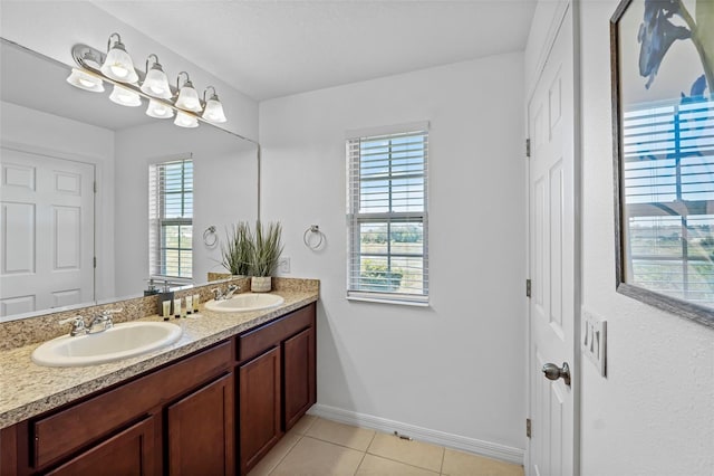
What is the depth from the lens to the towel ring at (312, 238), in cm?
242.2
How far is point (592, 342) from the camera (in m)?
0.809
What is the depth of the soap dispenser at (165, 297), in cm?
180.7
